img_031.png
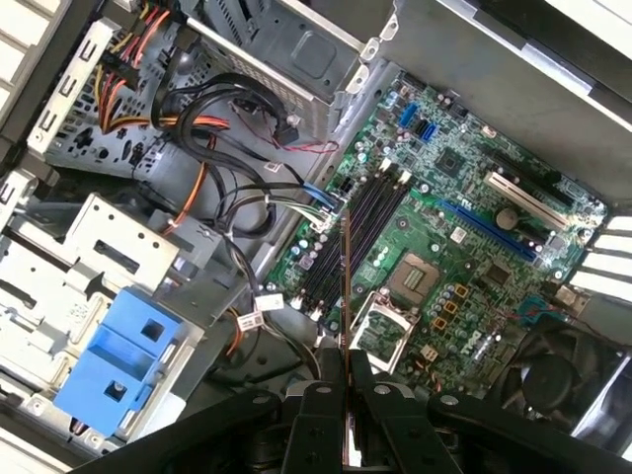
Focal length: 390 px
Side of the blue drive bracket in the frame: left.
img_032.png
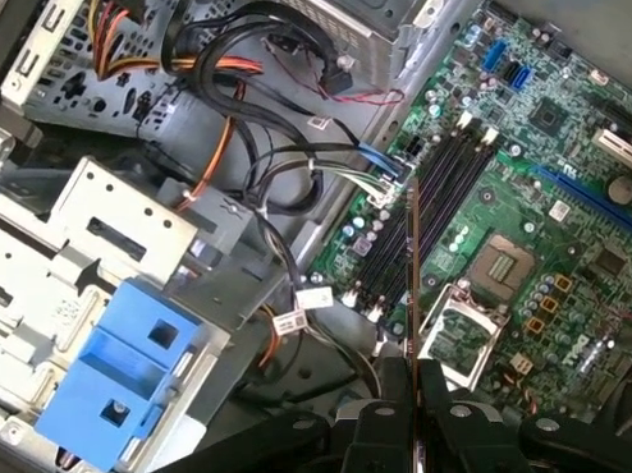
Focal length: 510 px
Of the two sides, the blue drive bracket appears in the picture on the left.
